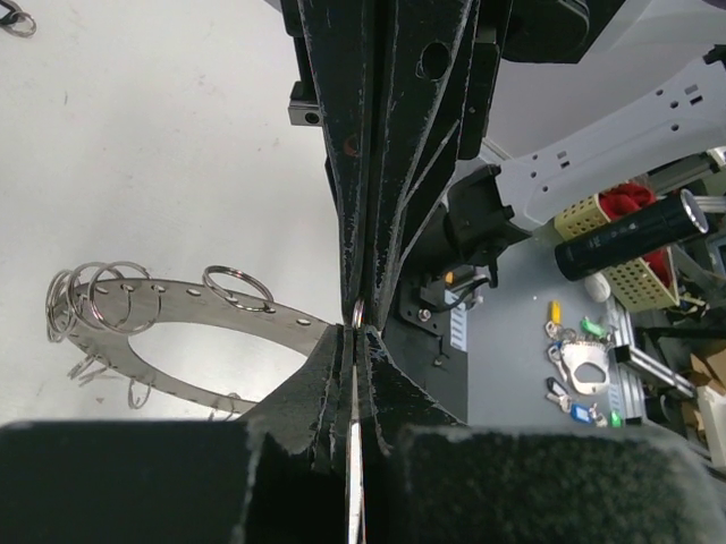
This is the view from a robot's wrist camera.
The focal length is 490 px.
Q1. Would the black cylinder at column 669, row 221 need to be nudged right or left to be horizontally centred in the image?
A1. left

Q2. Assess: is the black cylinder too wide for a finger spread of 84 mm? Yes or no?
A2. no

Q3. Toward which side of the image, left or right, must the yellow basket at column 639, row 289 move to be horizontally centred?
A3. left

